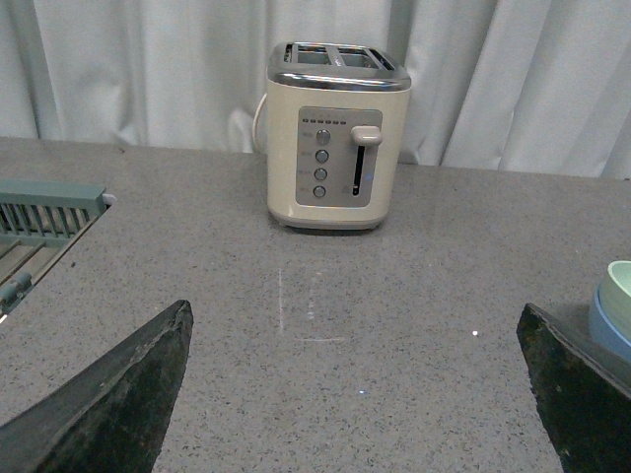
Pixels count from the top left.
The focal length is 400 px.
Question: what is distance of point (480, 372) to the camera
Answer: Around 325 millimetres.

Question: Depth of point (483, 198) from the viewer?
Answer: Around 613 millimetres.

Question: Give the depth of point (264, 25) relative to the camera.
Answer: Around 596 millimetres.

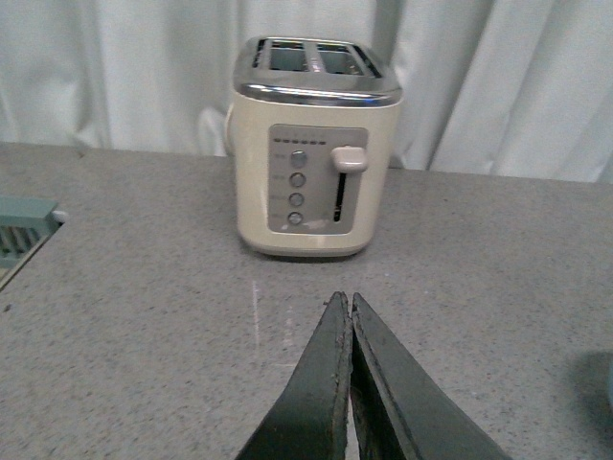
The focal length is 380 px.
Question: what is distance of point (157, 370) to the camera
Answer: Around 301 millimetres.

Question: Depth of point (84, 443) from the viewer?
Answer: Around 253 millimetres.

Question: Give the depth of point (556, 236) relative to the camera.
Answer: Around 505 millimetres.

